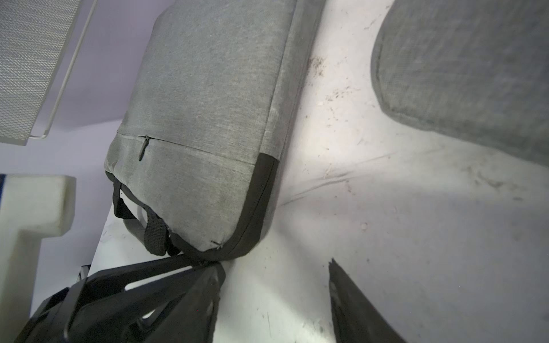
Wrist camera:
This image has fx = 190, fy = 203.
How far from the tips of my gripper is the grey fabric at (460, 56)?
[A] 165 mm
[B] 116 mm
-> B
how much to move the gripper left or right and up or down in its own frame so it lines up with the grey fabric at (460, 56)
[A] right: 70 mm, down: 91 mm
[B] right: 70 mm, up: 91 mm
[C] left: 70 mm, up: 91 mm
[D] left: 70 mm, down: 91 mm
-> B
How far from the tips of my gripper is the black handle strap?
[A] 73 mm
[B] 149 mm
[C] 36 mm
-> B
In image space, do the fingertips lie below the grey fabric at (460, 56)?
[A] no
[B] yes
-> B
